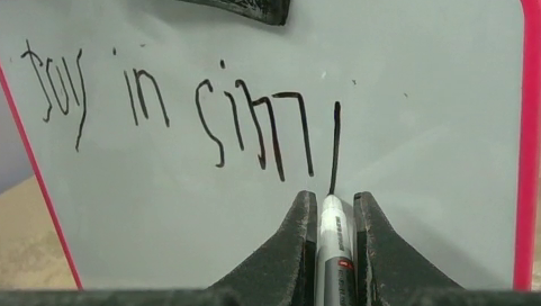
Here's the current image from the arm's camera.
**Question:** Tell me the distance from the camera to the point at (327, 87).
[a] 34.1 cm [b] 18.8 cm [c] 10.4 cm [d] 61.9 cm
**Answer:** [b] 18.8 cm

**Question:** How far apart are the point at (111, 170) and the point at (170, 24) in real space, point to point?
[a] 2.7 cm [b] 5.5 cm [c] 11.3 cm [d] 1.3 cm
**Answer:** [c] 11.3 cm

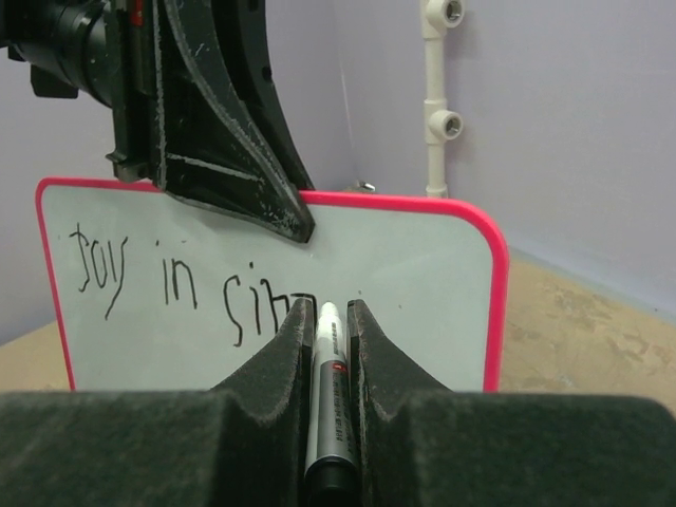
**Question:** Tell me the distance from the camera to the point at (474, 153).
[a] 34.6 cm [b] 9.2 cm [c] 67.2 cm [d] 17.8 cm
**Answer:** [c] 67.2 cm

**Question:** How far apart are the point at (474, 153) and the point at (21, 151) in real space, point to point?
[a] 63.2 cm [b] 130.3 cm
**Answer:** [a] 63.2 cm

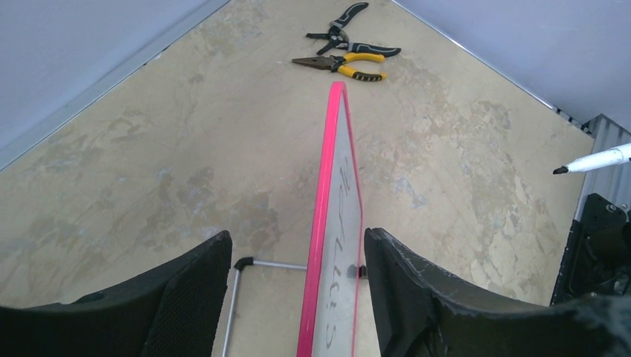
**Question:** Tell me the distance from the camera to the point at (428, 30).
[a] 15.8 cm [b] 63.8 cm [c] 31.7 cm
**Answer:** [b] 63.8 cm

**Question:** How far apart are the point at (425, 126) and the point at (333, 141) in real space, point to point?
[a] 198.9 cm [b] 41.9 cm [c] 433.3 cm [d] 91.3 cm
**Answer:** [b] 41.9 cm

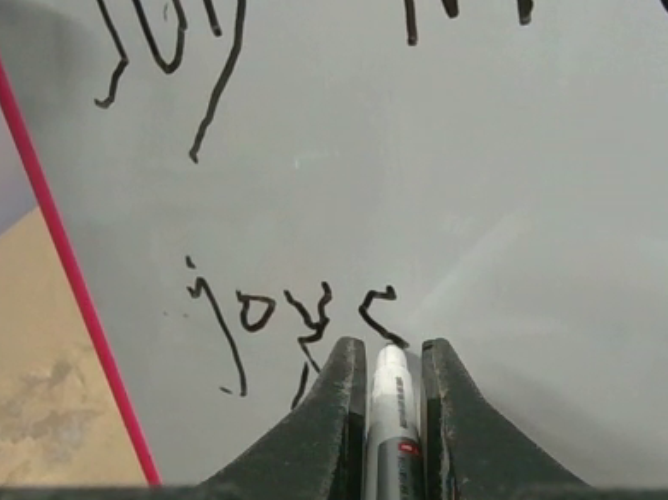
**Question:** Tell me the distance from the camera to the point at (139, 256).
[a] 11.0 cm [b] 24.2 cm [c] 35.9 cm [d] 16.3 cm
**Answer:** [b] 24.2 cm

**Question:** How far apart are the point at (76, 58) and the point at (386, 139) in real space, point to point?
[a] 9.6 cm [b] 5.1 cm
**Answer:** [a] 9.6 cm

